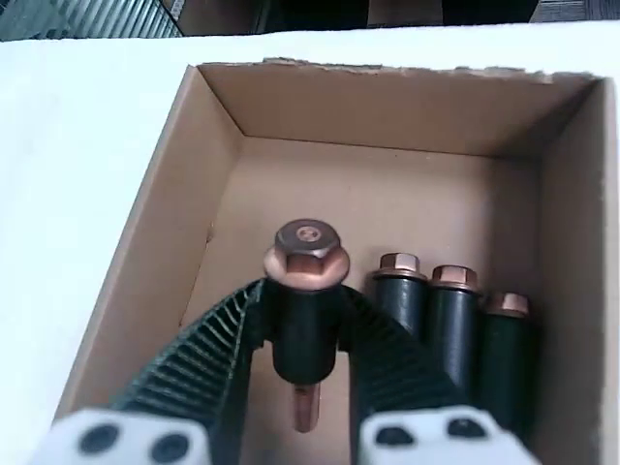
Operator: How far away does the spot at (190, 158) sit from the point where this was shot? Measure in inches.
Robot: The spot at (190, 158) sits about 7 in away.
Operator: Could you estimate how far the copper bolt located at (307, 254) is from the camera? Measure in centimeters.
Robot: Its depth is about 11 cm.
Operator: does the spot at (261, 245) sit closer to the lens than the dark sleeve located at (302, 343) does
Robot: No
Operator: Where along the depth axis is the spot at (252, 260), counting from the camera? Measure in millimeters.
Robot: 198 mm or so.
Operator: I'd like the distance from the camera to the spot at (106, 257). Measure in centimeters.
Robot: Depth: 22 cm.
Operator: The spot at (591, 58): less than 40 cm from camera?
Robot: Yes
